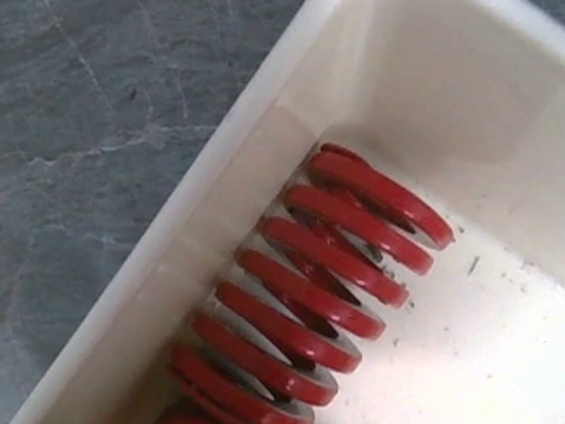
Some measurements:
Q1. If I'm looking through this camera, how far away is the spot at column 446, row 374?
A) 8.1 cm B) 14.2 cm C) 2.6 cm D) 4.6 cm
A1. B) 14.2 cm

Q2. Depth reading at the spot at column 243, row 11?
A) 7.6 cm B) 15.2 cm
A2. B) 15.2 cm

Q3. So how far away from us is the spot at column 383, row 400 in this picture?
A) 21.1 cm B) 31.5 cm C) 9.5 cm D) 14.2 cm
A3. D) 14.2 cm

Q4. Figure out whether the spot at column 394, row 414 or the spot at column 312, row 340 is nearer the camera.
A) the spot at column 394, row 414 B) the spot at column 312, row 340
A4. B) the spot at column 312, row 340

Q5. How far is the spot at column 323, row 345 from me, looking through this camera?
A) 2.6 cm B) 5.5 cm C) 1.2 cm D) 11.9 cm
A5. D) 11.9 cm

